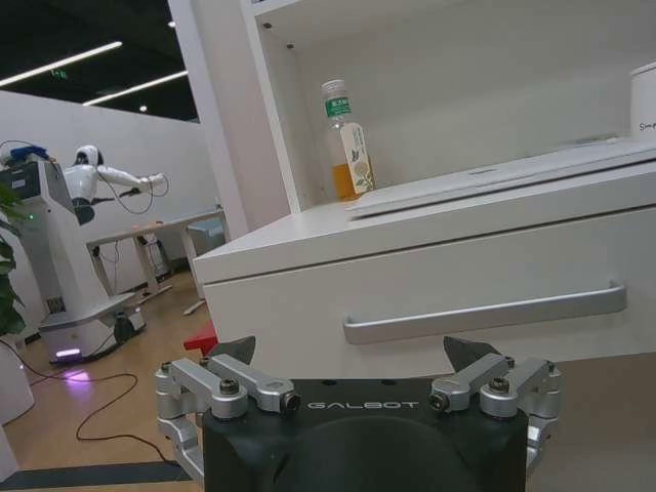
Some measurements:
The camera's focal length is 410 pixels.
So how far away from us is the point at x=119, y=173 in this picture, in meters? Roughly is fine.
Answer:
2.80 m
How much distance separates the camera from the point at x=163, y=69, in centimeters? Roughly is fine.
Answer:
591 cm
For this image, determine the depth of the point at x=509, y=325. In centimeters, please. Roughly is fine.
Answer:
34 cm
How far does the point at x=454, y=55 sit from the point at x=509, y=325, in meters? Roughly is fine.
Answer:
0.66 m
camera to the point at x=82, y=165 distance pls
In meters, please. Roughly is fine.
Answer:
2.83 m
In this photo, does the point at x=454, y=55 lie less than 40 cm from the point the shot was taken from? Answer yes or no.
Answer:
No
